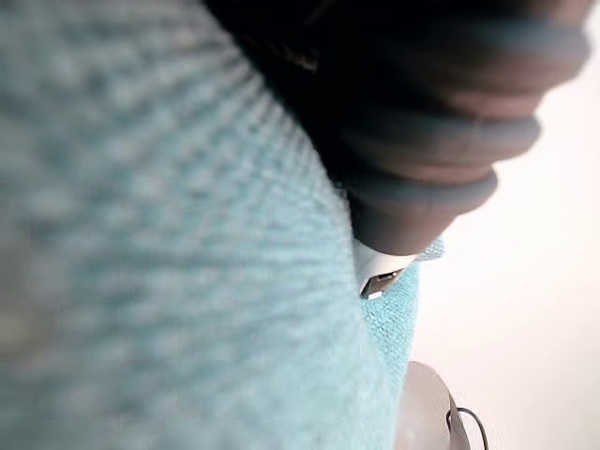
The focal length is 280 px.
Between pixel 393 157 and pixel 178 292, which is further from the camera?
pixel 393 157

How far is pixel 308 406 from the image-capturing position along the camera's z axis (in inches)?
2.90

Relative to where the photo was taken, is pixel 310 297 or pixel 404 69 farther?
pixel 310 297

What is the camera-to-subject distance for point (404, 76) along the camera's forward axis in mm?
61

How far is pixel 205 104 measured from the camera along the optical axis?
0.06 metres

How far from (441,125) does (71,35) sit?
0.226 feet

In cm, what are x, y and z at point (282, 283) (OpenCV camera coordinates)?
(-0.7, 1.5, 8.3)

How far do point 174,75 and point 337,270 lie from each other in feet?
0.20

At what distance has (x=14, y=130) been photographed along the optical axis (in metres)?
0.04

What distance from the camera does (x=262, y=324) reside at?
0.248 ft

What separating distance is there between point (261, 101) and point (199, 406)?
0.07m

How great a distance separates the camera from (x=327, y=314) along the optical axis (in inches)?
3.44

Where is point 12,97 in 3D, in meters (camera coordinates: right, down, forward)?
(-0.045, -0.020, 0.042)

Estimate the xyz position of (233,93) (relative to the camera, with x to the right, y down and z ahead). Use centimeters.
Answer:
(-1.6, -3.1, 6.4)

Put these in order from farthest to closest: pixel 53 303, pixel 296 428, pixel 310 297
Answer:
pixel 310 297 → pixel 296 428 → pixel 53 303

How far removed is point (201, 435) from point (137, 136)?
0.05 m

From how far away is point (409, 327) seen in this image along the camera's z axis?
0.12 m

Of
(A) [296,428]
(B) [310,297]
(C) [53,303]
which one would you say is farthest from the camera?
(B) [310,297]

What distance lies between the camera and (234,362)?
0.07 meters

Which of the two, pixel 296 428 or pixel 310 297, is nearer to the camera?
pixel 296 428

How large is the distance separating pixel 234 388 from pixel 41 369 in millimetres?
37

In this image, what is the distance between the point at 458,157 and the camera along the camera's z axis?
0.199 ft
